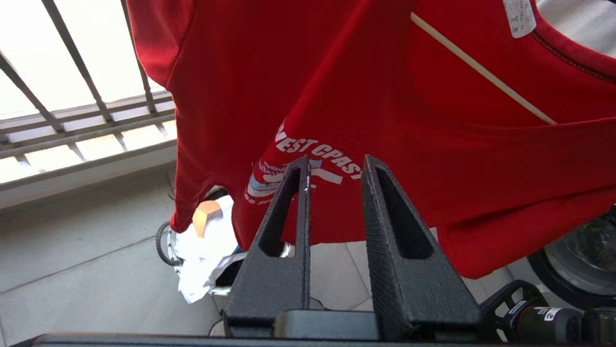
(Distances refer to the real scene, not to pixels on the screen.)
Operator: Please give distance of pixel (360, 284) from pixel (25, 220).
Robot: Roughly 124.0 centimeters in a straight line.
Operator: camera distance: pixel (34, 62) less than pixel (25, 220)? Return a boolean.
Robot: True
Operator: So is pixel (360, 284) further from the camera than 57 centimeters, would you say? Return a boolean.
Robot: True
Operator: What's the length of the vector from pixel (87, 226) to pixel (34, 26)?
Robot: It's about 66.7 centimeters.
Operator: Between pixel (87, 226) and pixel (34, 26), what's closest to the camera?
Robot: Closer: pixel (34, 26)
